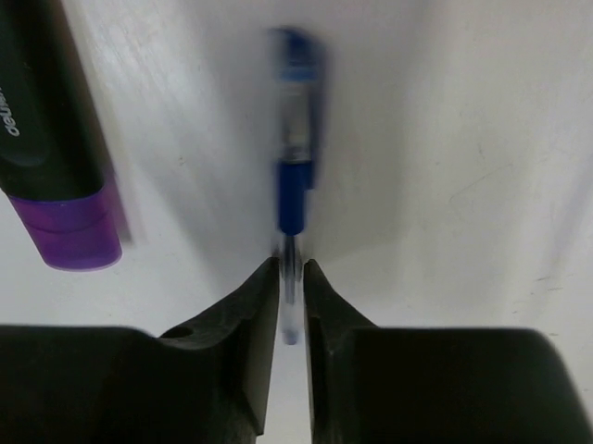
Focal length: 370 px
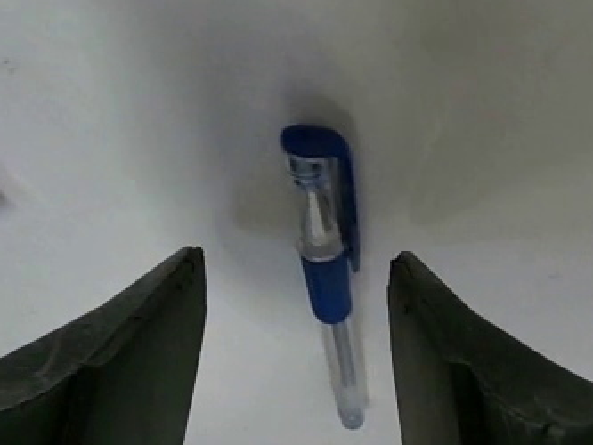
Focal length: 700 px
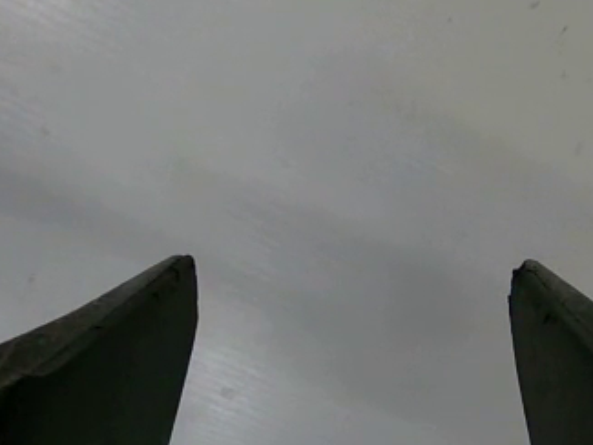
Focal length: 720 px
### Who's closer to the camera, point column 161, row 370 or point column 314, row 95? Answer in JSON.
{"result": "point column 161, row 370"}

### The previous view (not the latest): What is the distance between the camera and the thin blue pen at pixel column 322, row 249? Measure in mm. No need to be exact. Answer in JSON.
{"result_mm": 149}

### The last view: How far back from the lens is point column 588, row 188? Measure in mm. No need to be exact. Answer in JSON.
{"result_mm": 346}

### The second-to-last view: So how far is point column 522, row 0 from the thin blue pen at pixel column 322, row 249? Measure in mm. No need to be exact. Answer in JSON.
{"result_mm": 67}

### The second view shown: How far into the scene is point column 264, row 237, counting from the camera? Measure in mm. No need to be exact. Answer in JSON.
{"result_mm": 163}

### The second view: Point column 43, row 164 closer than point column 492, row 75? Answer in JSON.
{"result": false}

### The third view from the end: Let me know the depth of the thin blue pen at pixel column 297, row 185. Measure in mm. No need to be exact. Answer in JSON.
{"result_mm": 117}

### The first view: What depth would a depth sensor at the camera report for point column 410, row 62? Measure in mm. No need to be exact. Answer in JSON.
{"result_mm": 95}

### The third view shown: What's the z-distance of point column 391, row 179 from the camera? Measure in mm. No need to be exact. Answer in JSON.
{"result_mm": 328}

